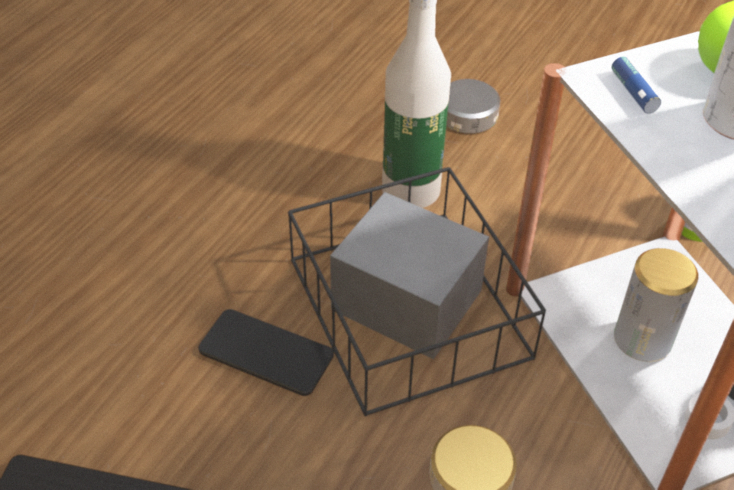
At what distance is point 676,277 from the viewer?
1.034 meters

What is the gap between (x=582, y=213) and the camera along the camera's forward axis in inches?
50.26

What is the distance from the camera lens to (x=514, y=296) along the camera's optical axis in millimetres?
1181

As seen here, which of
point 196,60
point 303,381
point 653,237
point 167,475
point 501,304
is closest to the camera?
point 167,475

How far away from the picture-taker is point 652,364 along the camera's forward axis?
1.109 meters

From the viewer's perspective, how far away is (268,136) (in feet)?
4.498

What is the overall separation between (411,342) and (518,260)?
6.03 inches

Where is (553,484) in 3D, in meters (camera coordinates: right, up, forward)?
(0.189, -0.242, 1.013)

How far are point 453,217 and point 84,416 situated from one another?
19.95 inches

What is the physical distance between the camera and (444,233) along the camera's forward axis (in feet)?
3.672

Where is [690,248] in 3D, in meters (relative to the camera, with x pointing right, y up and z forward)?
(0.401, -0.004, 1.238)

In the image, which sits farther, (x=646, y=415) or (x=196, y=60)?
(x=196, y=60)

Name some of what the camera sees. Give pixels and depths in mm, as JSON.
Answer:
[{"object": "battery", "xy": [636, 84], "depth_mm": 913}]

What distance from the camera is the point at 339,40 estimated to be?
1.525m

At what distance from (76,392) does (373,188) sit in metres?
0.404

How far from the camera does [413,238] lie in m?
1.113

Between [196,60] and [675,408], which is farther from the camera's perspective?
[196,60]

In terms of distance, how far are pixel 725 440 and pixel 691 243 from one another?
289mm
